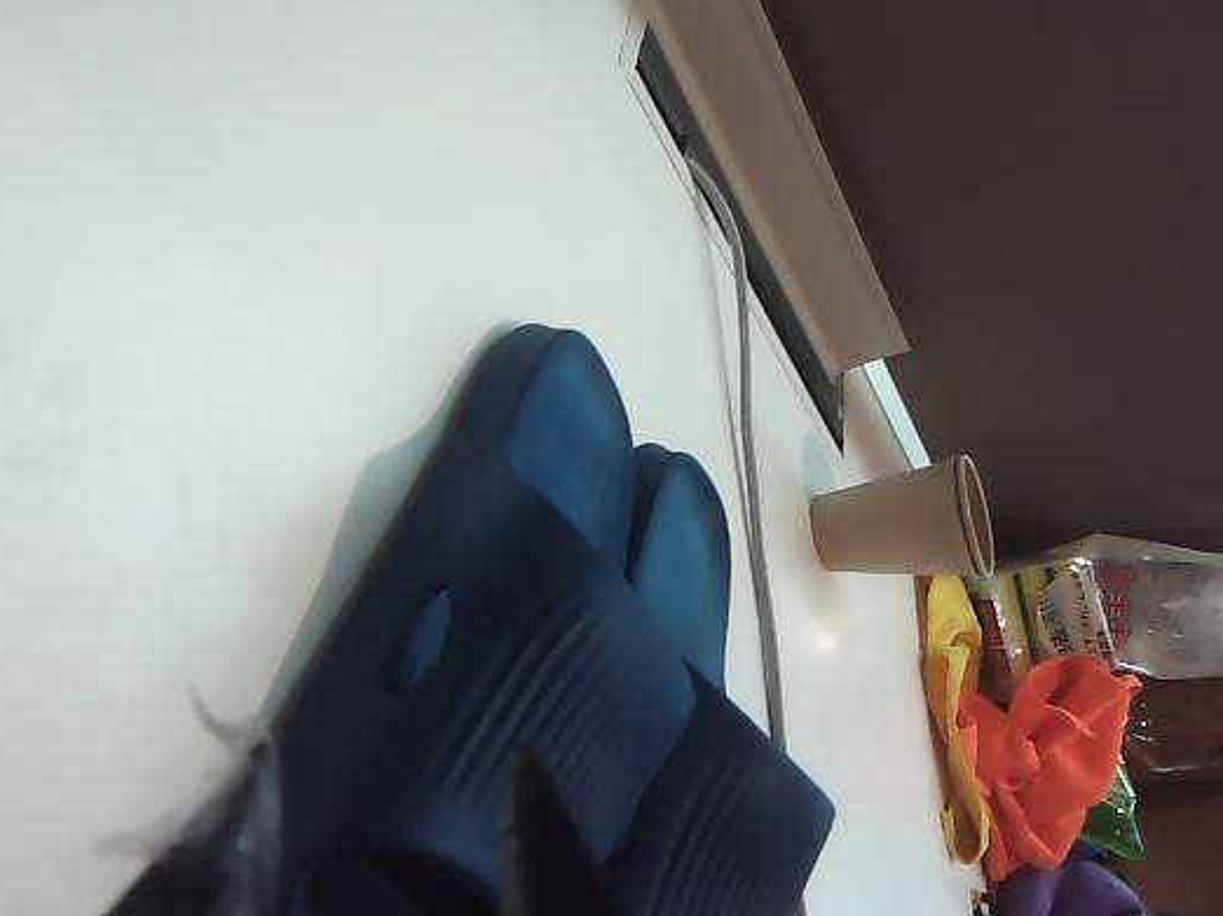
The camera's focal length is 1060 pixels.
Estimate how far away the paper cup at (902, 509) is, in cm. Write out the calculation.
Actual size: about 6.4 cm
Endpoints: (902, 474), (902, 572)
Size in the image = 572 - 474 = 98 px
Distance = focal length * actual size / size in the image = 1060 * 6.4 / 98 = 69.2 cm
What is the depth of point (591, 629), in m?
0.299
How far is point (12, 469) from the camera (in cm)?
23.6
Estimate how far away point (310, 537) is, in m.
0.309
